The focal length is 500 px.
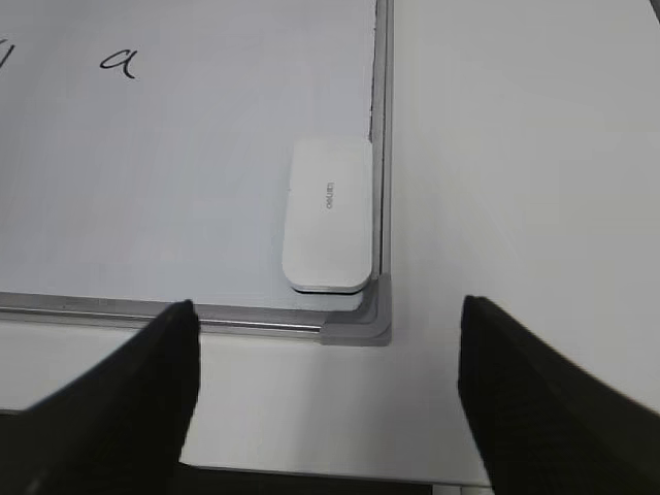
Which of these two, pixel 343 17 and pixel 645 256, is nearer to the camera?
pixel 645 256

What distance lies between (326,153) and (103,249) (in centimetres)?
18.2

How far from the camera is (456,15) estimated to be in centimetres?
51.9

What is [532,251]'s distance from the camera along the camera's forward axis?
0.375 metres

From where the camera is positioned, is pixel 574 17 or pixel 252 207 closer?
pixel 252 207

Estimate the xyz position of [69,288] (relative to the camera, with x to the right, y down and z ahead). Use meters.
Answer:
(-0.188, 0.042, 0.364)

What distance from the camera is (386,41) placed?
501mm

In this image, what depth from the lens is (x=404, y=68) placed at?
1.582 ft

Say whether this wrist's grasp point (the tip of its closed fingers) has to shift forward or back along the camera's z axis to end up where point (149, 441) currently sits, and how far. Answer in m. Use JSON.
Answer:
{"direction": "back", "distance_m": 0.030}

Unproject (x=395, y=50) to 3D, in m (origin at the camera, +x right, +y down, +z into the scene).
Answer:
(0.062, -0.174, 0.496)

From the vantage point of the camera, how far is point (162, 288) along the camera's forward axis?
14.28 inches

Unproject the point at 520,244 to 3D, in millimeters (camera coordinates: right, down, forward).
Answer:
(140, 12, 378)

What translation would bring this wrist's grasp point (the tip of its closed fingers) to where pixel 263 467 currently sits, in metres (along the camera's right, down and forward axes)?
(-0.040, 0.118, 0.184)

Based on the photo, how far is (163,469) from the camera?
9.8cm

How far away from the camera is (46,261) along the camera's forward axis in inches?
14.85

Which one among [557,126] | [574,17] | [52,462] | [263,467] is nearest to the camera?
[52,462]

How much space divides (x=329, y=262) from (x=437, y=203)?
0.372 ft

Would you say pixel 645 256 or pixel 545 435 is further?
pixel 645 256

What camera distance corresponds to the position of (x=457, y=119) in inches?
17.55

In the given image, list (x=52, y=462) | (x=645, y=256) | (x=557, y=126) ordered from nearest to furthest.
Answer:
(x=52, y=462) → (x=645, y=256) → (x=557, y=126)

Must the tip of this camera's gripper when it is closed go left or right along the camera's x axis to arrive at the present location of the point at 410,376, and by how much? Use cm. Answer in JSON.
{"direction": "right", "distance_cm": 5.2}

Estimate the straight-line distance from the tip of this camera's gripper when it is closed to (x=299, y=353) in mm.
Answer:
228

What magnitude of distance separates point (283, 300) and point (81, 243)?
16.2 cm

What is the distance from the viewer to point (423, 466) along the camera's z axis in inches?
11.92

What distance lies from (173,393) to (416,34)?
47.8 cm

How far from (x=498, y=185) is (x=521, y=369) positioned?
0.341m

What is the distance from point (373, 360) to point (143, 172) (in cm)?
24.1
